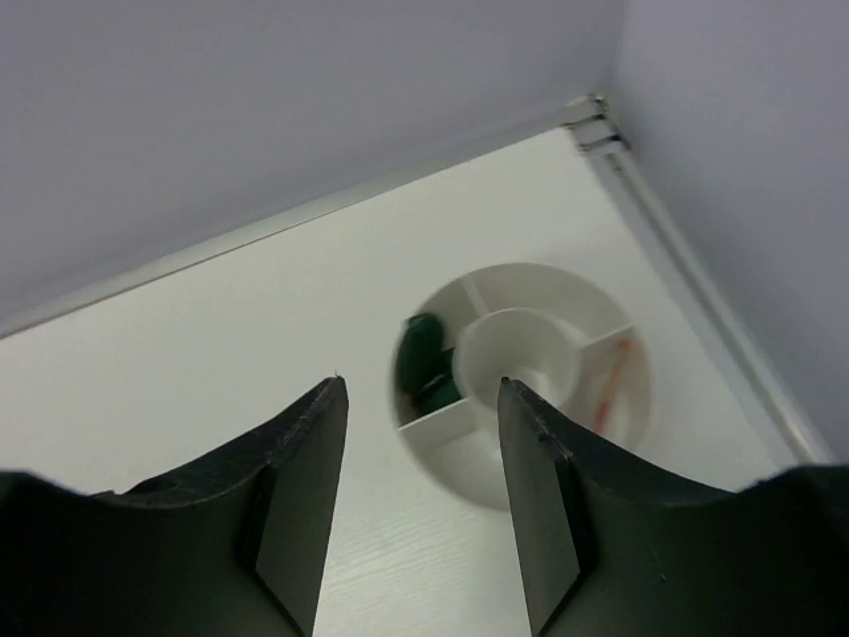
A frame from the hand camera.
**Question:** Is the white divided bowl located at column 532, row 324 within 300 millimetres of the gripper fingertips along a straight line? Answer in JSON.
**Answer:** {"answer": true}

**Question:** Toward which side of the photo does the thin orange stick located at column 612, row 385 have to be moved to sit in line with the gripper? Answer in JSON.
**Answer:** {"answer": "left"}

